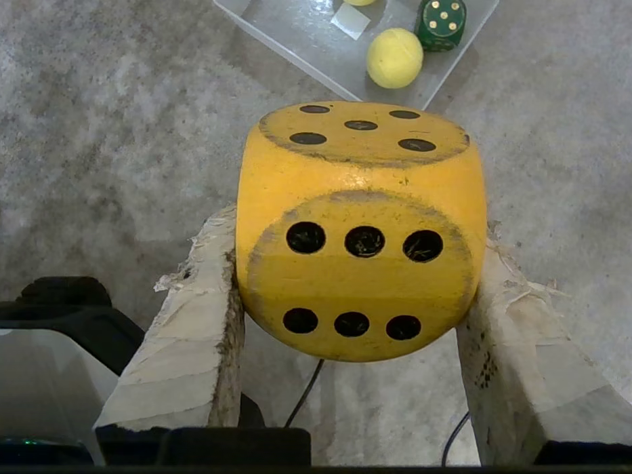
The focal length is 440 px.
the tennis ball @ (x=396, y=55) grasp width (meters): 0.06
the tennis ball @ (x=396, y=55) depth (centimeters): 49
